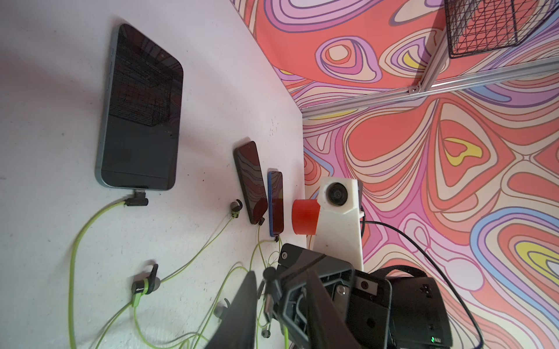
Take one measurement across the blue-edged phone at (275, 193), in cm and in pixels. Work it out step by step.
Actual size ≈ 14.7 cm
Edges: (275, 171), (276, 235)
Size in the image = √((276 - 275)² + (235 - 171)²) = 64 px
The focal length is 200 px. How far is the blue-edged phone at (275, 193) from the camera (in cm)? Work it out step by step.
Distance from the camera = focal length × actual size / size in the image = 200 × 14.7 / 64 = 45.9 cm
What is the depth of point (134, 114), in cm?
18.8
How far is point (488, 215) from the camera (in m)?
0.586
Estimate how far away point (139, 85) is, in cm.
19.4
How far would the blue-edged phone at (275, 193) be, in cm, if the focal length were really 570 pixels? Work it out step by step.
Distance from the camera = focal length × actual size / size in the image = 570 × 14.7 / 64 = 130.9 cm
